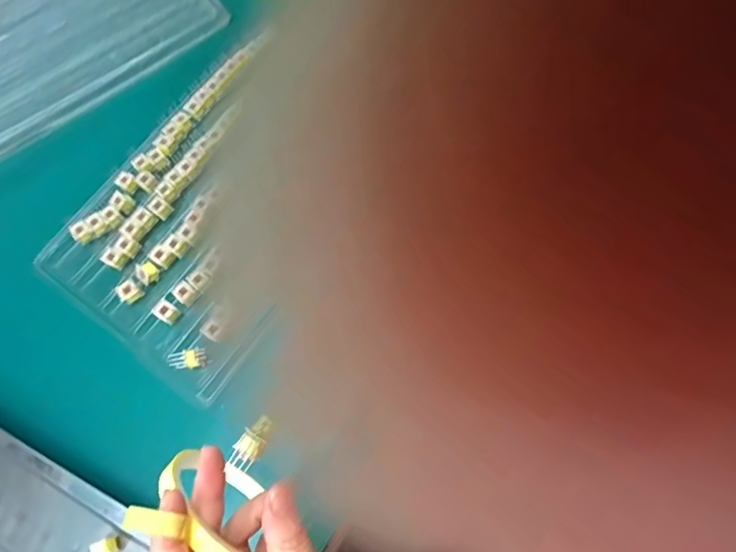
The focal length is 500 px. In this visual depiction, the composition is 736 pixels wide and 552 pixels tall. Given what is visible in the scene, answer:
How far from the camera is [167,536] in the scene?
8.96 inches

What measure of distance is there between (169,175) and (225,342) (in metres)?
0.160

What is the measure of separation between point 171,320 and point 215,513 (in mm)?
187

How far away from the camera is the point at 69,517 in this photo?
0.352m

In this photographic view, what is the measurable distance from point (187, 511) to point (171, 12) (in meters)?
0.492

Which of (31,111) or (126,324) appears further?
(31,111)

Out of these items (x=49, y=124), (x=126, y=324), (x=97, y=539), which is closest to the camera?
(x=97, y=539)

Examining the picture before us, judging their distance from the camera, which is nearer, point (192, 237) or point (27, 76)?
point (192, 237)

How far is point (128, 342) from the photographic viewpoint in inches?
15.66

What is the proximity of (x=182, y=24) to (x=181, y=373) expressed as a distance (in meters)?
0.360

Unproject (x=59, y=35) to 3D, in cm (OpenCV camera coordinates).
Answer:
(-32.2, -25.0, 52.2)

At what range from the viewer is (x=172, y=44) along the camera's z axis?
0.511 metres

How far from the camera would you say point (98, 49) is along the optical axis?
51.5 cm

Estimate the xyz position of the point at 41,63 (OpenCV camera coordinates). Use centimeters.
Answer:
(-33.2, -21.6, 50.8)

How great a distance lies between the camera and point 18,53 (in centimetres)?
51.1

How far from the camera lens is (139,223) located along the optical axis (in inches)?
16.76

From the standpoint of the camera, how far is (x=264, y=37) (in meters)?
0.477

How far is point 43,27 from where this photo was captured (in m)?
0.522

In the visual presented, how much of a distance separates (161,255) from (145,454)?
155 mm

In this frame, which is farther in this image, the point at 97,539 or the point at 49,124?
the point at 49,124

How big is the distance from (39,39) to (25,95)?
2.60 inches

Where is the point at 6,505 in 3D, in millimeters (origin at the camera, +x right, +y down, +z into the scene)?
(-263, 167, 364)

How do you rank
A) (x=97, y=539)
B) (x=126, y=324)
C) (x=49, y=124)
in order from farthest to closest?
(x=49, y=124)
(x=126, y=324)
(x=97, y=539)
